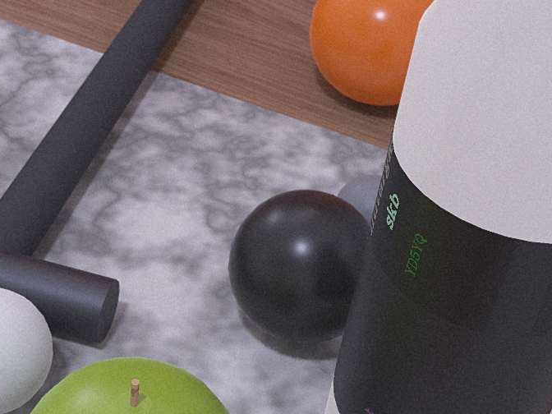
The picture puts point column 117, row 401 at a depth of 33.5 cm.
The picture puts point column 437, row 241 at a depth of 30.6 cm.
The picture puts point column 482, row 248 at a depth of 29.8 cm.
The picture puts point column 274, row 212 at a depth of 42.9 cm.
